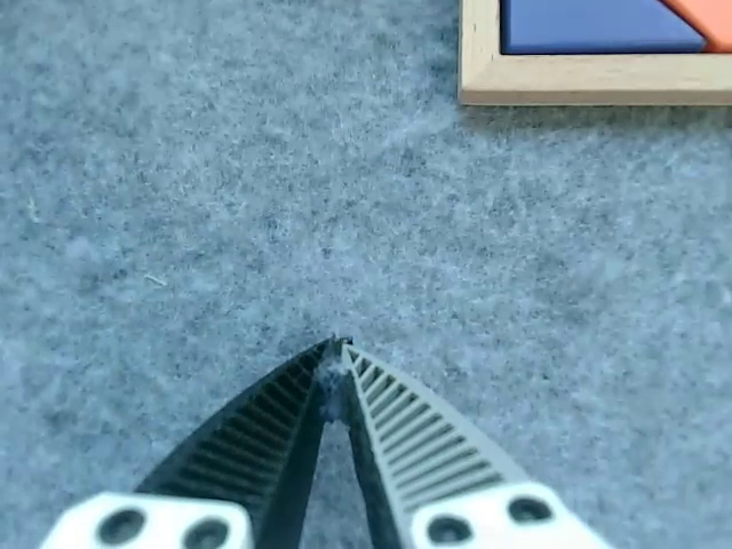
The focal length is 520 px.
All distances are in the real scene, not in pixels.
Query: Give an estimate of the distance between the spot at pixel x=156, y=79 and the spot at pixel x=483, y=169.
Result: 9.1 cm.
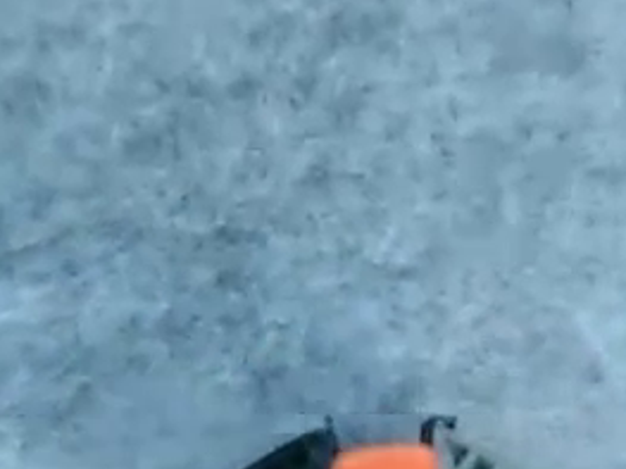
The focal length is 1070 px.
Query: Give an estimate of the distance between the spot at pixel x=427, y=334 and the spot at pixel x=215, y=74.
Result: 3.6 cm.
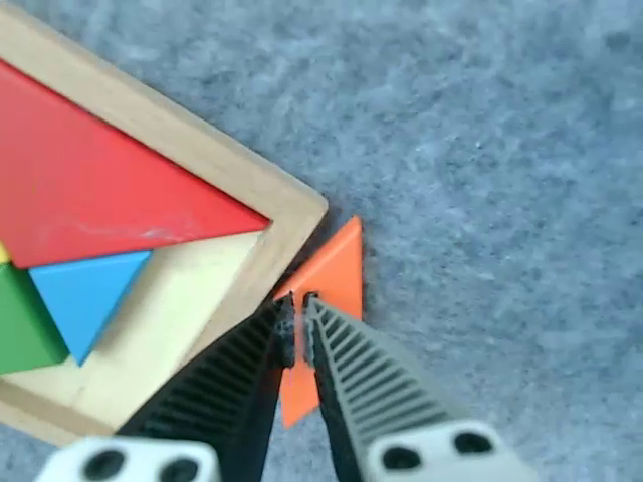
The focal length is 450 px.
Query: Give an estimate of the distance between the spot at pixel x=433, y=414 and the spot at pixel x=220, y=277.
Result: 7.1 cm.
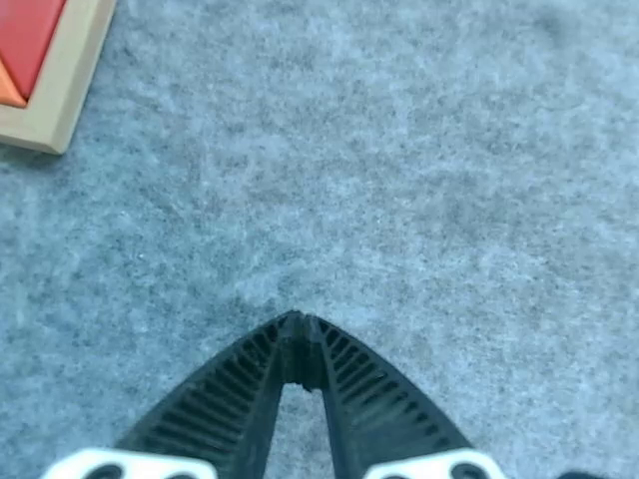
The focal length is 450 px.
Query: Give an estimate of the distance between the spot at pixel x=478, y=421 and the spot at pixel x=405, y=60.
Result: 11.6 cm.
